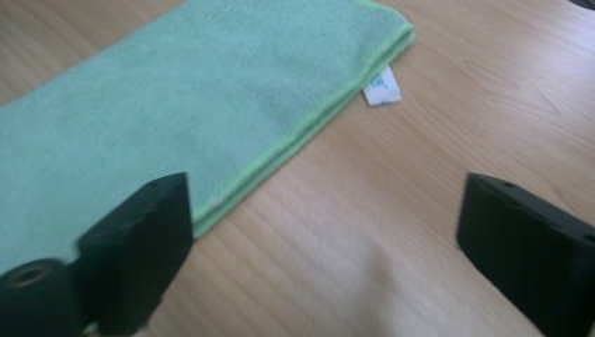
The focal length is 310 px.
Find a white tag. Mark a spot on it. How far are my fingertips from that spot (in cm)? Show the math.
Where the fingertips would meet: pixel (321, 186), depth ≈ 11.2 cm
White tag: pixel (383, 90), depth ≈ 17.8 cm
Forward = object depth − fingertip depth = 17.8 − 11.2 = 6.6 cm
Right of the fingertips ≈ 4.2 cm
Down from the fingertips ≈ -5.2 cm
Straight-line distance = √(forward² + right² + down²) = √(6.6² + 4.2² + (-5.2)²) = 9.4 cm
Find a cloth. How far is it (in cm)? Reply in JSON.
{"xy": [174, 106], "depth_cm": 17.0}
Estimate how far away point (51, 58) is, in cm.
18.4
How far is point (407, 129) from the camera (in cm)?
16.9
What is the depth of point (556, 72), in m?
0.193
